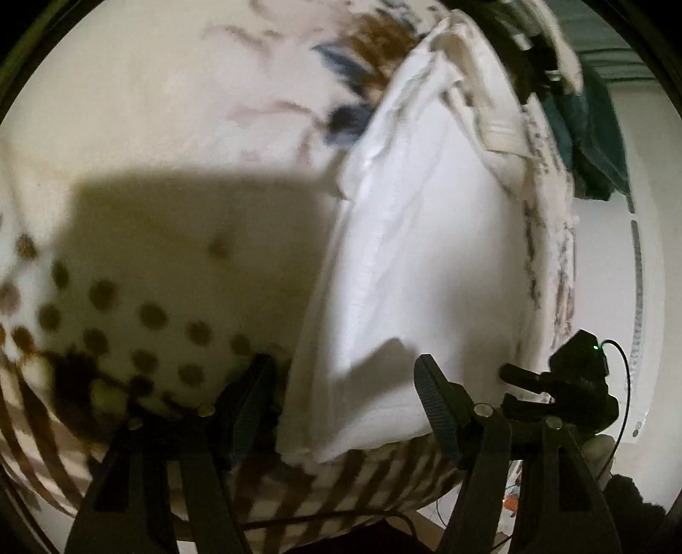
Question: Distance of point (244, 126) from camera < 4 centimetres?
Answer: no

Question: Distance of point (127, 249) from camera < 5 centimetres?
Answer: no

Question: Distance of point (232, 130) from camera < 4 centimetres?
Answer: no

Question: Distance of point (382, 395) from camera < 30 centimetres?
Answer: yes

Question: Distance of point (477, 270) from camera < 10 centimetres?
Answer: no

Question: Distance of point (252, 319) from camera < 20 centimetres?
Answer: yes

